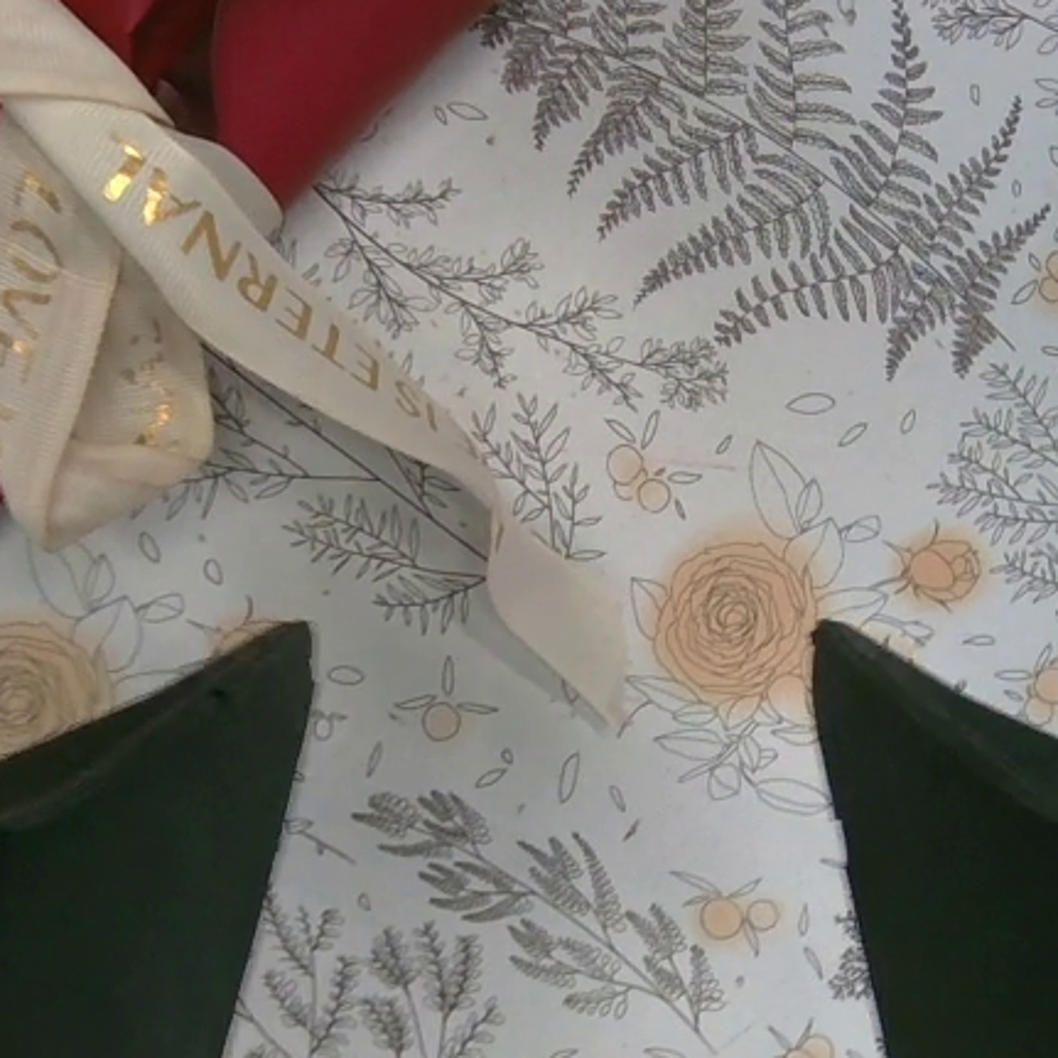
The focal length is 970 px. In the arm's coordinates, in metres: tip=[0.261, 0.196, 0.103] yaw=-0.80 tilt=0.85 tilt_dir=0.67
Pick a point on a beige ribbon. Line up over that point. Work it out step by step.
Beige ribbon: pixel (116, 251)
Going straight down, the gripper lands at: (523, 589)
Gap right in the image ~ -0.074 m
Gap up in the image ~ 0.063 m
Image right, in the arm's axes = (cos(yaw), sin(yaw)) = (cos(-0.80), sin(-0.80)) = (0.697, -0.717)
Image up, in the arm's axes = (-sin(yaw), cos(yaw)) = (0.717, 0.697)
Move = gap right * image right + gap up * image up = -0.074 * (0.697, -0.717) + 0.063 * (0.717, 0.697) = (-0.006, 0.097) m
Goal = tip + move = (0.261, 0.196) + (-0.006, 0.097) = (0.255, 0.293) m
Distance to move = sqrt((-0.006)**2 + 0.097**2) = 0.097 m
Lined up before the move (within 0.02 m)? 0.097 >= 0.02, so no
